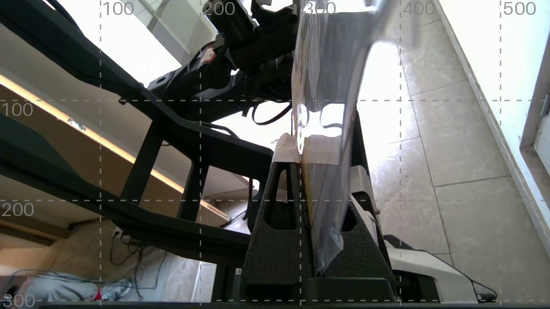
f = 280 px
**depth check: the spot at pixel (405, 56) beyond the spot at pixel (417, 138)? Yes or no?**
yes

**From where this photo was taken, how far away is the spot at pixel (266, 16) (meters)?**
Somewhere near 0.38 metres.

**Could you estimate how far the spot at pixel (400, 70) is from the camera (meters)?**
Estimated at 1.85 metres.

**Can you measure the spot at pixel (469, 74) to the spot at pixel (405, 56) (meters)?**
Around 0.49 metres, point to point.

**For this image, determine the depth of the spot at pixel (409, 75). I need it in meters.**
About 1.78 metres.

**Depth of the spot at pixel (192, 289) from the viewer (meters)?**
It's about 1.56 metres away.

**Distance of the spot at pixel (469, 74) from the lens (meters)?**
Its depth is about 1.50 metres.

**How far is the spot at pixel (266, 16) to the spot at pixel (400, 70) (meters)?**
Approximately 1.73 metres.

